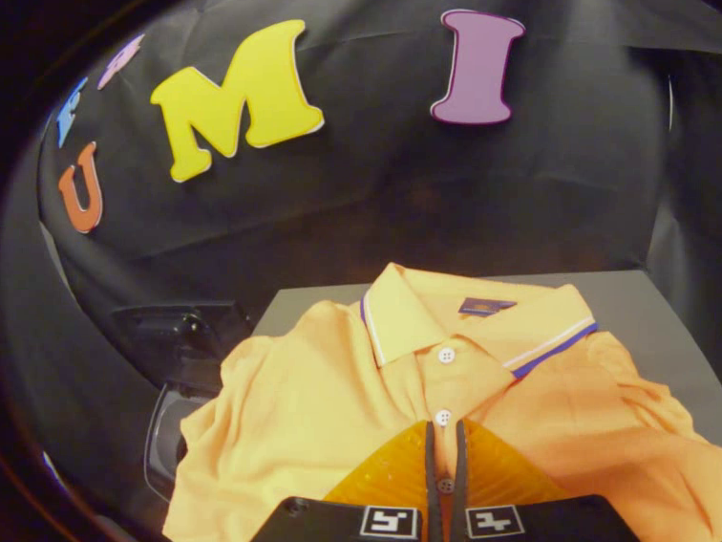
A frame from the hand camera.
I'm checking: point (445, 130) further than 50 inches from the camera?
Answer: No
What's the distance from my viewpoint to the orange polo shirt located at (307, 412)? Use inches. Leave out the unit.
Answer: 6.0
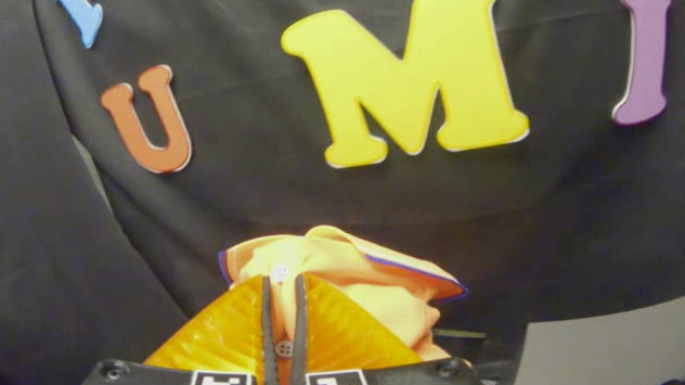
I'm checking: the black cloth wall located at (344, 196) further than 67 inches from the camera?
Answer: No
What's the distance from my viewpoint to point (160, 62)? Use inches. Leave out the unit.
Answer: 27.0
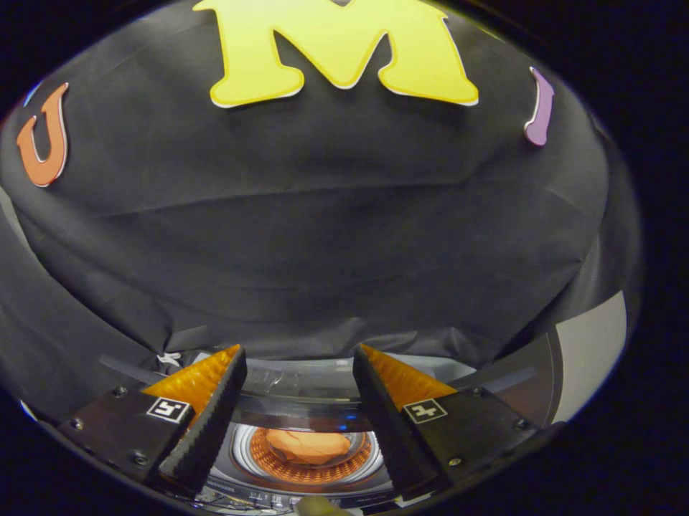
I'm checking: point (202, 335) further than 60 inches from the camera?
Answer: No
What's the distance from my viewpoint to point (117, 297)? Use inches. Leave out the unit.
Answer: 19.4
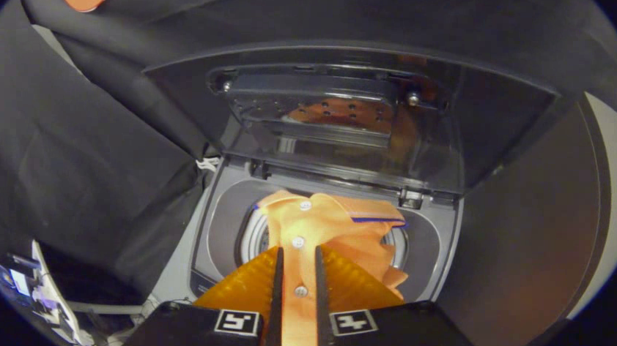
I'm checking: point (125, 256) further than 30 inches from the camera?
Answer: Yes
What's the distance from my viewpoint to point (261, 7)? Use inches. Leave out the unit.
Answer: 13.9
